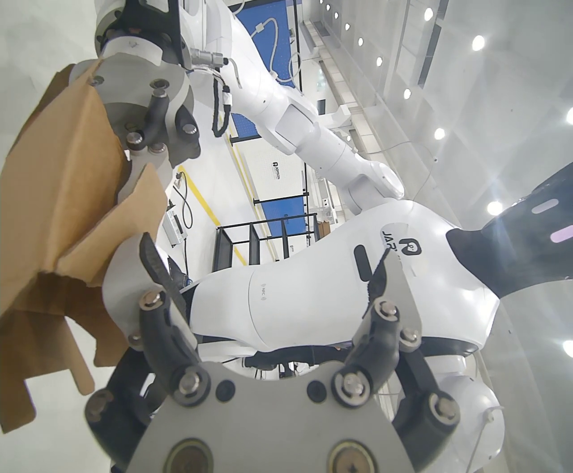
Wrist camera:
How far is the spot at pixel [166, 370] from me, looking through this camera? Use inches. 2.5 inches
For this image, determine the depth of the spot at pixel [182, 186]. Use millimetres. 1802 millimetres
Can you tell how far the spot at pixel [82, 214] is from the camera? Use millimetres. 75 millimetres
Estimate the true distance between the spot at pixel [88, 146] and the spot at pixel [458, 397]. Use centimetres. 47.3 centimetres
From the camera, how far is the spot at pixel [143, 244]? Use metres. 0.096 metres
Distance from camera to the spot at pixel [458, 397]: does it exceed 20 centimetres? Yes
